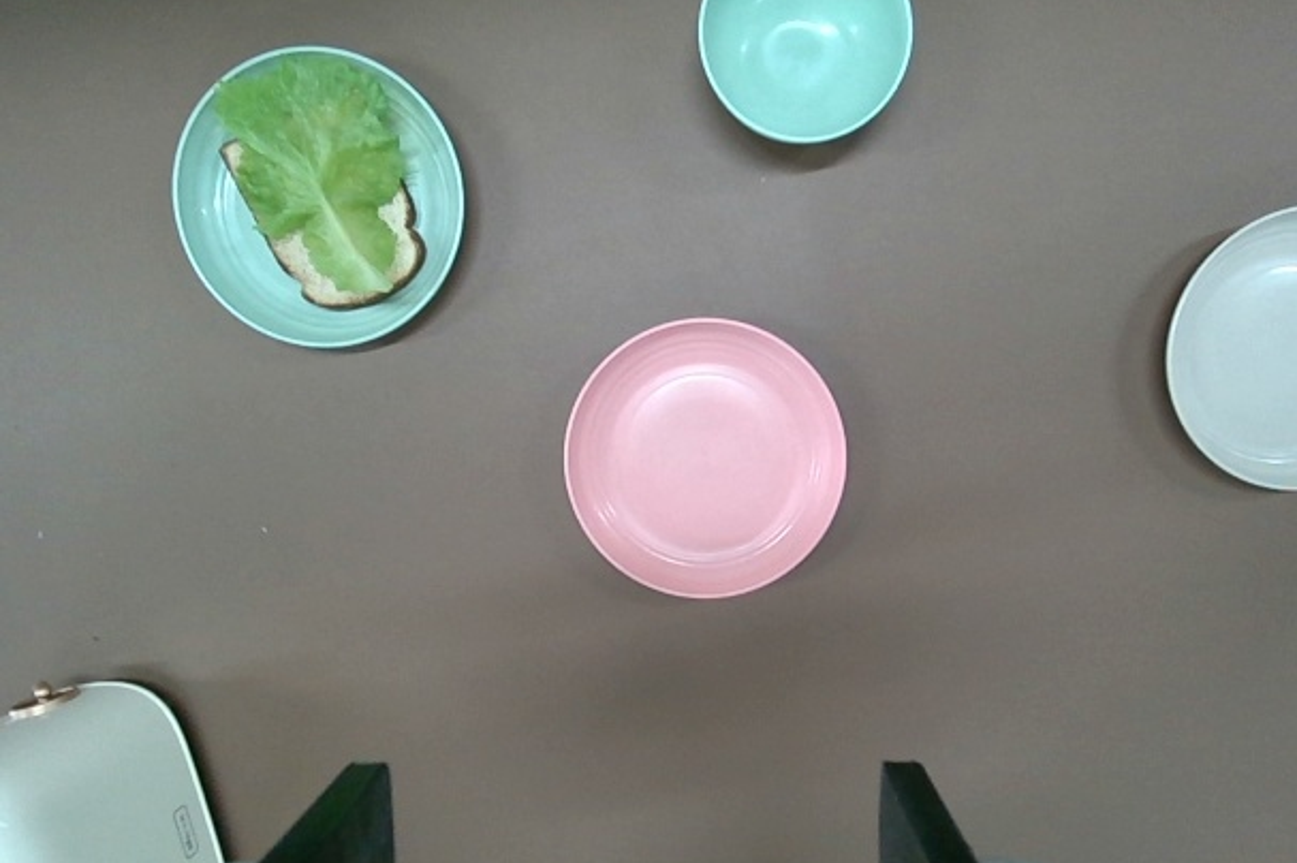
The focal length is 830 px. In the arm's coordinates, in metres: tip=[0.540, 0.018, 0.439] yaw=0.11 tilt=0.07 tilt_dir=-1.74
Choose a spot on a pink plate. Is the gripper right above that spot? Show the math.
Pink plate: pixel (706, 438)
Spot straight below the gripper: (688, 460)
Gap right in the image ≈ 0.013 m
Gap up in the image ≈ 0.016 m
Image right, in the arm's axes = (cos(yaw), sin(yaw)) = (cos(0.11), sin(0.11)) = (0.994, 0.110)
Image up, in the arm's axes = (-sin(yaw), cos(yaw)) = (-0.110, 0.994)
Move = gap right × image right + gap up × image up = 0.013 × (0.994, 0.110) + 0.016 × (-0.110, 0.994) = (0.011, 0.017) m
New position = tip + move = (0.540, 0.018) + (0.011, 0.017) = (0.551, 0.035) m
Length of the move = √(0.011² + 0.017²) = 0.02025 m
Lined up (within 0.02 m)? 0.02025 ≥ 0.02, so no
